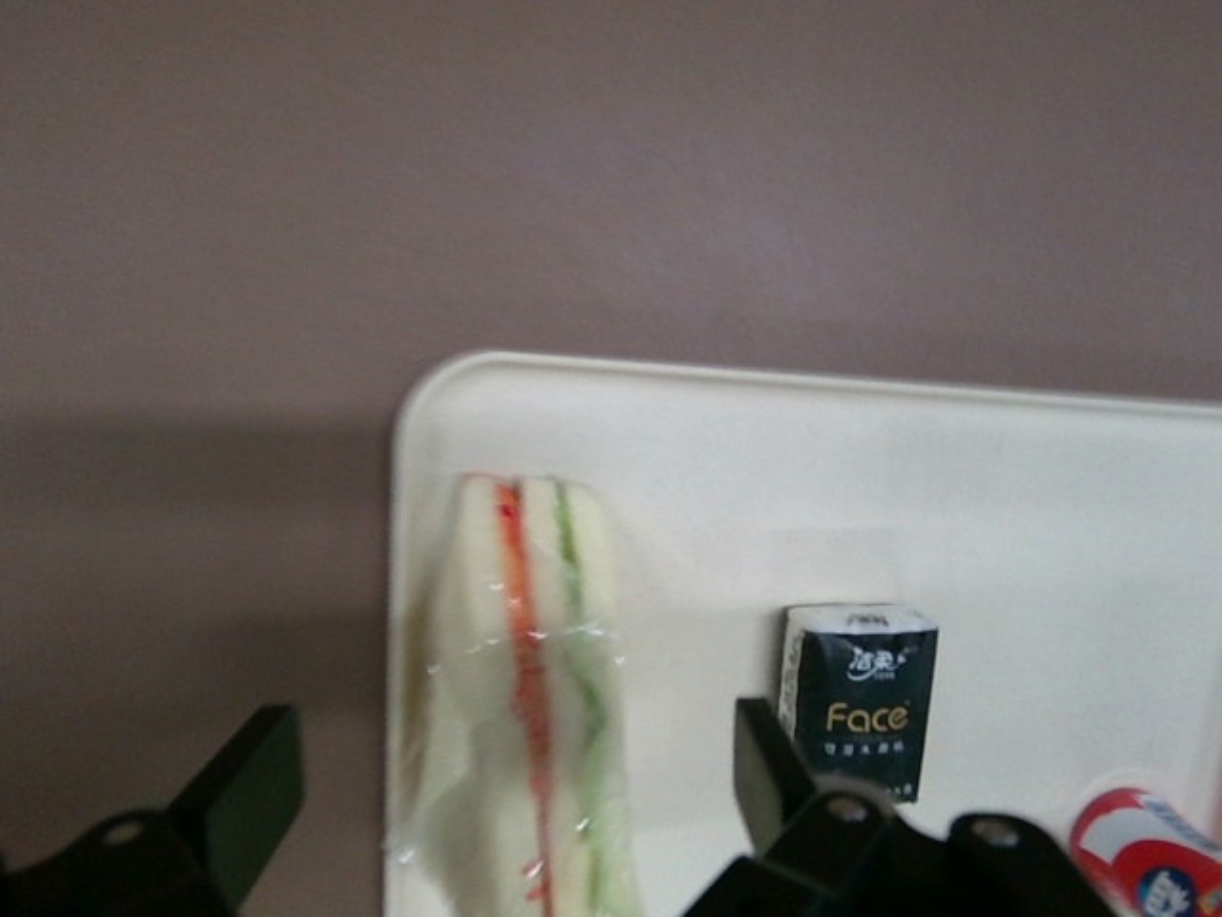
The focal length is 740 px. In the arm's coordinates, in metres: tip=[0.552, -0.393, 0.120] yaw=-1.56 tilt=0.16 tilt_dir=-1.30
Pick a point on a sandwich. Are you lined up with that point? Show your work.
Sandwich: at (526, 709)
Spot straight below the gripper: (542, 608)
Gap right in the picture ~ -0.006 m
Gap up in the picture ~ -0.027 m
Picture right, in the arm's axes = (cos(yaw), sin(yaw)) = (cos(-1.56), sin(-1.56)) = (0.011, -1.000)
Picture up, in the arm's axes = (-sin(yaw), cos(yaw)) = (1.000, 0.011)
Move = gap right * picture right + gap up * picture up = -0.006 * (0.011, -1.000) + (-0.027) * (1.000, 0.011) = (-0.027, 0.006) m
Target = tip + move = (0.552, -0.393) + (-0.027, 0.006) = (0.525, -0.387) m
Distance to move = sqrt((-0.027)**2 + 0.006**2) = 0.028 m
Lined up (within 0.02 m)? 0.028 >= 0.02, so no
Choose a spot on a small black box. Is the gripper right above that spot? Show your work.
Small black box: at (858, 698)
Spot straight below the gripper: (542, 608)
Gap right in the picture ~ 0.115 m
Gap up in the picture ~ -0.046 m
Picture right, in the arm's axes = (cos(yaw), sin(yaw)) = (cos(-1.56), sin(-1.56)) = (0.011, -1.000)
Picture up, in the arm's axes = (-sin(yaw), cos(yaw)) = (1.000, 0.011)
Move = gap right * picture right + gap up * picture up = 0.115 * (0.011, -1.000) + (-0.046) * (1.000, 0.011) = (-0.045, -0.116) m
Target = tip + move = (0.552, -0.393) + (-0.045, -0.116) = (0.507, -0.509) m
Distance to move = sqrt((-0.045)**2 + (-0.116)**2) = 0.124 m
Lined up (within 0.02 m)? 0.124 >= 0.02, so no
